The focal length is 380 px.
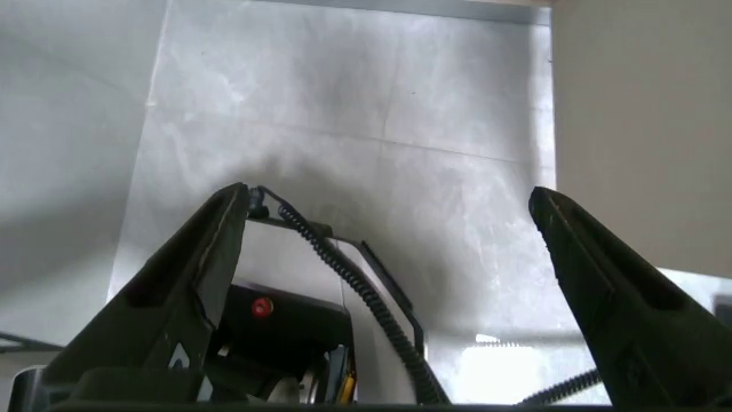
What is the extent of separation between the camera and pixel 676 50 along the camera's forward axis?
0.300 meters

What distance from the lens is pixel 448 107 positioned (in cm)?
73.4

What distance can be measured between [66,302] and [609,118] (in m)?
1.012

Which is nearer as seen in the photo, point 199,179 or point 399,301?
point 399,301

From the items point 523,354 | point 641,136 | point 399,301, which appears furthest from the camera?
point 523,354

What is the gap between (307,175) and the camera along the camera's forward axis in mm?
776

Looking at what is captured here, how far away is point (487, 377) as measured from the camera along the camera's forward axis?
27.30 inches

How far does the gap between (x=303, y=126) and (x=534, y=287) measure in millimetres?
556

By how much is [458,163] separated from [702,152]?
46.0 cm

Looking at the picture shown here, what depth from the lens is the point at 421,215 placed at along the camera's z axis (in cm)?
72.7

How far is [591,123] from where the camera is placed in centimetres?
45.4

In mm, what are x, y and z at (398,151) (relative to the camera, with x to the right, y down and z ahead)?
(70, -105, 745)

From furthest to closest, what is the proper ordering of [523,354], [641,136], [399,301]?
[523,354]
[399,301]
[641,136]

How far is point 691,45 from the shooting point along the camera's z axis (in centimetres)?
28.2

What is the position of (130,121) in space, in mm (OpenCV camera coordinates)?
(-519, -184, 826)

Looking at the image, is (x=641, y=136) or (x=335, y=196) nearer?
(x=641, y=136)

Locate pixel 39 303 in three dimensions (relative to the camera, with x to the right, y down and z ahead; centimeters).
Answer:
(-62.8, 19.4, 71.5)

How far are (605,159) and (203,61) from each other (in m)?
0.818

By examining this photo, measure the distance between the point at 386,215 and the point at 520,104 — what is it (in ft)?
1.098

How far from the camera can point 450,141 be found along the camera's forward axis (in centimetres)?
72.8

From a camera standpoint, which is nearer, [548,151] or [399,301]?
[399,301]

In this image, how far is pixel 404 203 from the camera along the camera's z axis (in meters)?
0.735

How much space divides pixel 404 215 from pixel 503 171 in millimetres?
207
